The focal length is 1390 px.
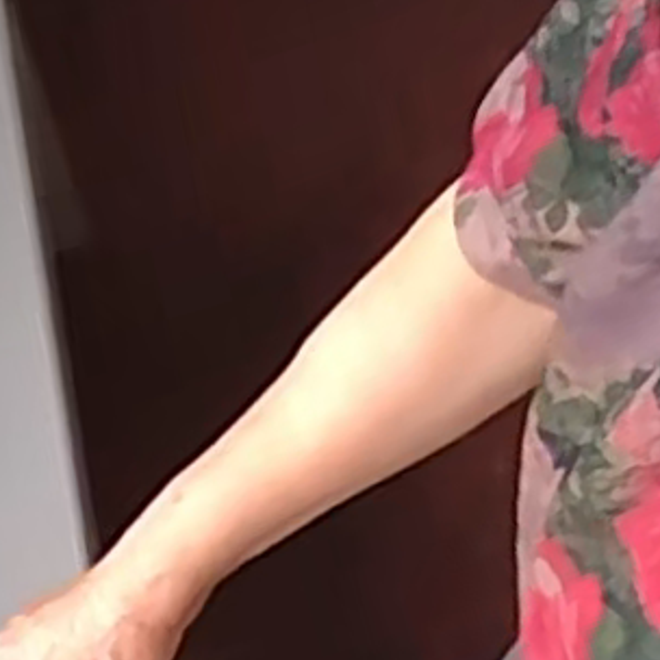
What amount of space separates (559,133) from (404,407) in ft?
0.450

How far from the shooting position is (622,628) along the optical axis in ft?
1.244

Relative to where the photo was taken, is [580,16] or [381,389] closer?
[580,16]

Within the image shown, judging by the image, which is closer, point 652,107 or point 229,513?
point 652,107

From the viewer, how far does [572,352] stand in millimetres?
403

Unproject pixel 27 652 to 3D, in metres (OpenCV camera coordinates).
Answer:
(-0.129, 0.137, 0.588)

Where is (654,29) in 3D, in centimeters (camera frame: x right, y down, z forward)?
(8.4, -7.8, 36.1)

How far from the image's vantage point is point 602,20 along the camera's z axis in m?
0.439

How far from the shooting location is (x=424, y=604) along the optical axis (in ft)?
4.243

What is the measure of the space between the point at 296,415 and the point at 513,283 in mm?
106

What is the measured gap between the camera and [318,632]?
128.0 centimetres

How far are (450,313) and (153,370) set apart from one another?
6.281 ft

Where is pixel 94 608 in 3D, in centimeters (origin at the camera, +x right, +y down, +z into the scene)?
(-9.9, 11.7, 58.0)

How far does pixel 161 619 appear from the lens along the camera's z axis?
22.63 inches

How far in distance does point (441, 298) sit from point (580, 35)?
123 mm

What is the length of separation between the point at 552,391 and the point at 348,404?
0.133 meters

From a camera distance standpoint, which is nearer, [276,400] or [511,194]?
[511,194]

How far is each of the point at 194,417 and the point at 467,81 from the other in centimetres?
77.0

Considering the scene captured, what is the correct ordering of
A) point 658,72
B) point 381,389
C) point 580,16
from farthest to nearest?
1. point 381,389
2. point 580,16
3. point 658,72

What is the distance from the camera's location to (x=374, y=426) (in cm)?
54.8

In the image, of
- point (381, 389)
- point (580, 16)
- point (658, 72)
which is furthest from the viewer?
point (381, 389)

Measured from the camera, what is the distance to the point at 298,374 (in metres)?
0.565

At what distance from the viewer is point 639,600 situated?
14.73 inches
